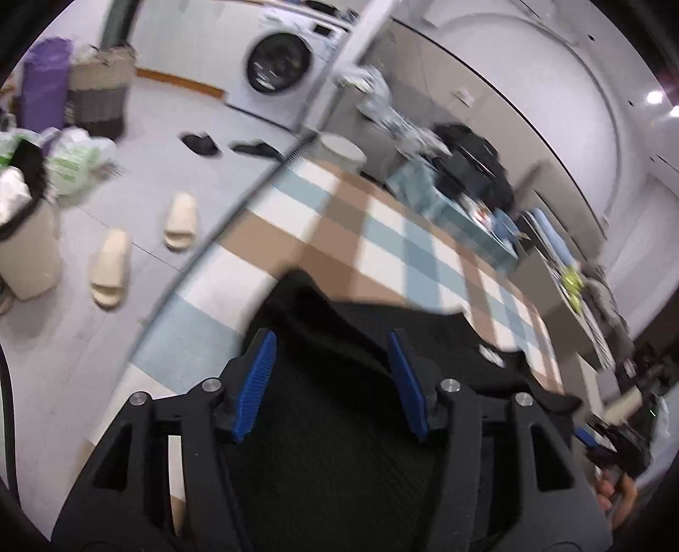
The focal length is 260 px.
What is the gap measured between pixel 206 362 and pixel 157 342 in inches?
1.52

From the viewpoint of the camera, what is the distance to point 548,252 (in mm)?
1911

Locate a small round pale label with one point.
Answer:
(492, 353)

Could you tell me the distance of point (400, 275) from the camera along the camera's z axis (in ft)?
1.130

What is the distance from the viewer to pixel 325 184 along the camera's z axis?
41.5 centimetres

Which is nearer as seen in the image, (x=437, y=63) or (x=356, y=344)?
(x=356, y=344)

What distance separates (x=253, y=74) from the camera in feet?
5.427

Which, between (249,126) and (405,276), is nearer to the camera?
(405,276)

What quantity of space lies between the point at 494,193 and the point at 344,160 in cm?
119.4

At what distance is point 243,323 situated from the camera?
0.197 meters

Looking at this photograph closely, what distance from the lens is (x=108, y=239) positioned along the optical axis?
0.679 metres

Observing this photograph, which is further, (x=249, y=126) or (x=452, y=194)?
(x=249, y=126)

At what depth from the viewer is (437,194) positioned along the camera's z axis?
1.265m

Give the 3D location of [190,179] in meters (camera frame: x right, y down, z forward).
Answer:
(-0.707, -0.460, 1.139)

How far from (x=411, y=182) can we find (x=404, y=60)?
4.587 feet

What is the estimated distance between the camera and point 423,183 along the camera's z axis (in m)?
1.437

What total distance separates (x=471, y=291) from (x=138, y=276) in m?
0.960

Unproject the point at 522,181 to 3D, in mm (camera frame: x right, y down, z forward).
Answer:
(2283, -1049, 2374)
